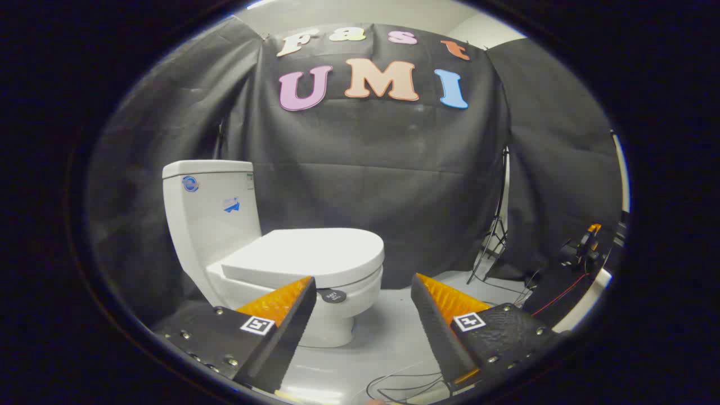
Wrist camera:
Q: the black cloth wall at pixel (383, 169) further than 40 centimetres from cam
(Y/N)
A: Y.
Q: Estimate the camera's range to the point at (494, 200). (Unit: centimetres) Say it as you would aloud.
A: Eighty-four centimetres.
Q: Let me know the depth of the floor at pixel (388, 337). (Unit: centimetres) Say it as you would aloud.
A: Fifty-six centimetres.
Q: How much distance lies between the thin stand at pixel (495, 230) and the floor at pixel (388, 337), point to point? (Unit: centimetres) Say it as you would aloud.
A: Ninety-one centimetres.
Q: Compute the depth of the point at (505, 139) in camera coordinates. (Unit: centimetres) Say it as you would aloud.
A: Seventy-three centimetres.
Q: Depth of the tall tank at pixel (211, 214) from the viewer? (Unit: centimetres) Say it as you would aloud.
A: Thirty-nine centimetres.
